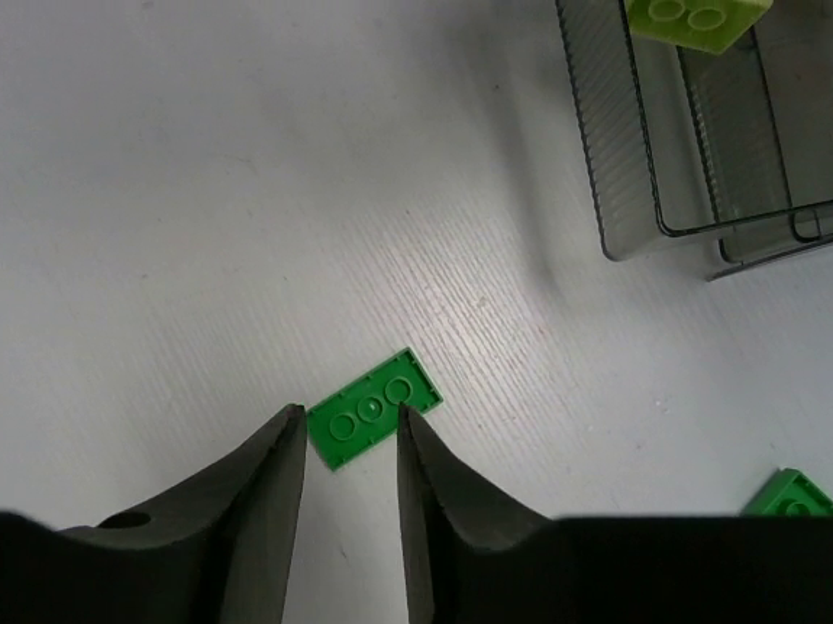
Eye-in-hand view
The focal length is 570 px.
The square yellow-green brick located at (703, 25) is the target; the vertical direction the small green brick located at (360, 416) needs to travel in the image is up.
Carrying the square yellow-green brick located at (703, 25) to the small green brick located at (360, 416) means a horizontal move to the left in the frame.
